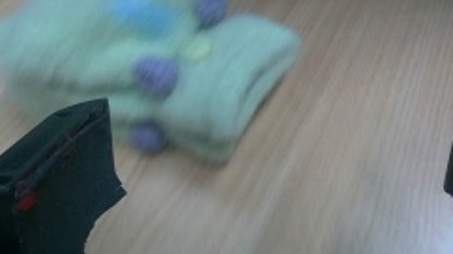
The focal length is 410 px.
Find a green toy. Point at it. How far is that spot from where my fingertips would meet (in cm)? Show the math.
Where the fingertips would meet: pixel (278, 135), depth ~ 11.4 cm
Green toy: pixel (118, 36), depth ~ 15.9 cm
Forward = object depth - fingertip depth = 15.9 - 11.4 = 4.5 cm
Right of the fingertips ~ -5.8 cm
Down from the fingertips ~ -3.6 cm
Straight-line distance = sqrt(forward**2 + right**2 + down**2) = sqrt(4.5**2 + (-5.8)**2 + (-3.6)**2) = 8.2 cm
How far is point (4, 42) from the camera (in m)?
0.155
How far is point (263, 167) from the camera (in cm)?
16.3
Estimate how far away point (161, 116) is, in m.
0.161
